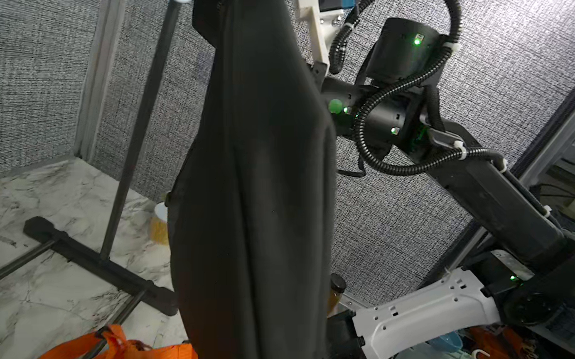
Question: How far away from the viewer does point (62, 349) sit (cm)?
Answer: 32.2 centimetres

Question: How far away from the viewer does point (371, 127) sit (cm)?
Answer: 30.3 centimetres

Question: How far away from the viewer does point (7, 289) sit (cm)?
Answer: 38.4 centimetres

